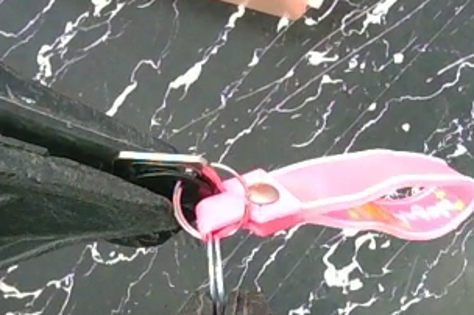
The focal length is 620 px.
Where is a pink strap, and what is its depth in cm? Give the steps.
Position in the image: (399, 194)
Edges: (338, 156), (338, 226)
Size in pixels = 226 - 156 = 70 px
Real size ≈ 1.8 cm
Distance from the camera = focal length · real size / size in pixels = 620 · 1.8 / 70 = 15.9 cm
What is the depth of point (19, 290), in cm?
47.2
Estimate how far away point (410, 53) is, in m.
0.40
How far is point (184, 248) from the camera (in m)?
0.42
